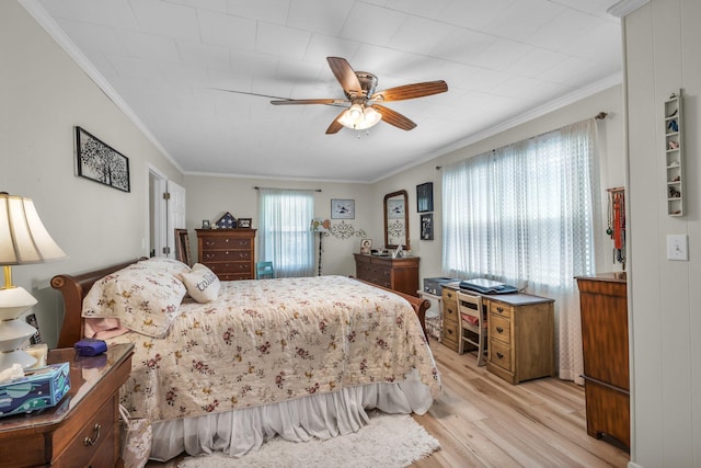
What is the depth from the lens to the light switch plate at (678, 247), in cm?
145.3
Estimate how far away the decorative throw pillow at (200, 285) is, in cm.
232.0
